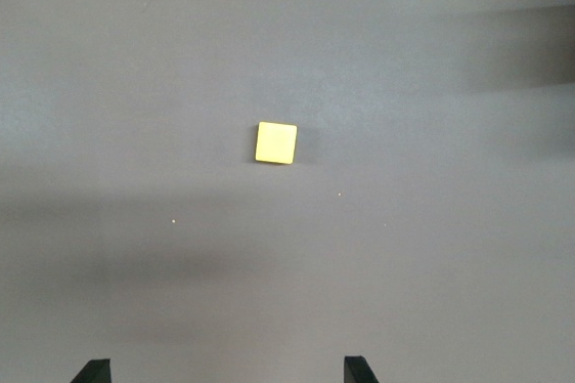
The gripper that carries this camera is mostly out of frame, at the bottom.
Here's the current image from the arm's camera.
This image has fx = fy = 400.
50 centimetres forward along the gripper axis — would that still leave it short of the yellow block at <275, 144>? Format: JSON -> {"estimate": false}
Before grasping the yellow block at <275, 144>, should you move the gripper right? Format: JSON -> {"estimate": true}
